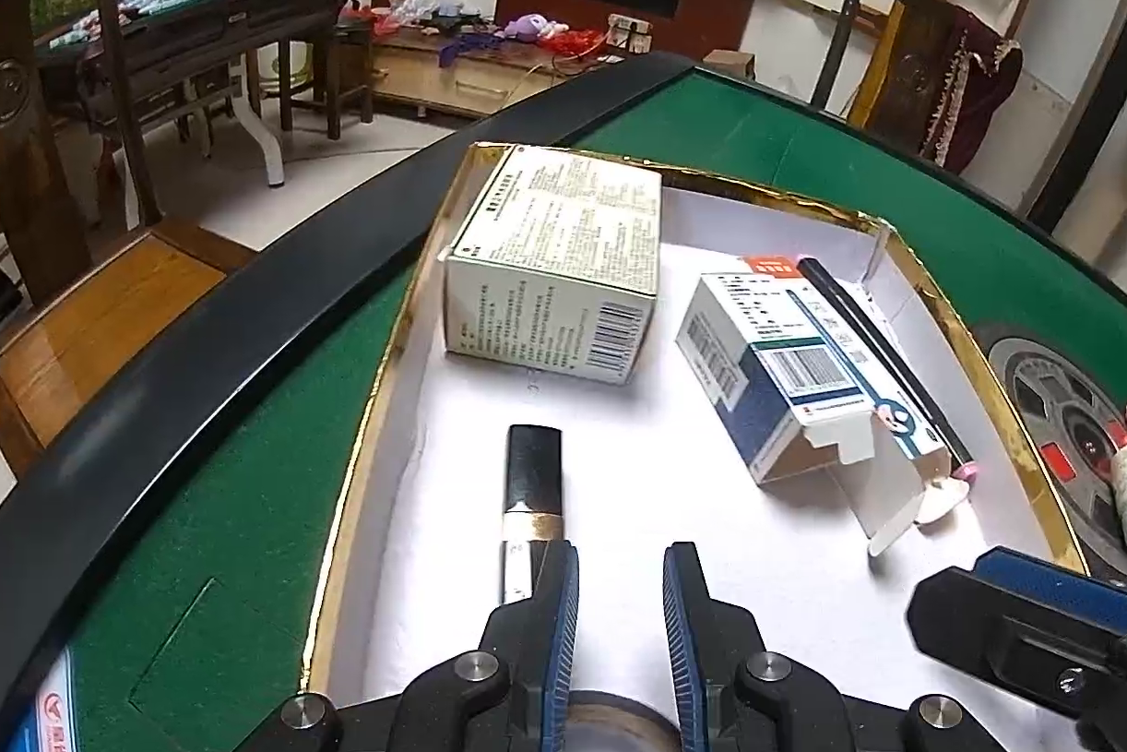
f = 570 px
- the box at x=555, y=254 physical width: 2.7 inches.
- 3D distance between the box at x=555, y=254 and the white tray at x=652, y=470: 3.1 inches.
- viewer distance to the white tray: 7.4 inches.
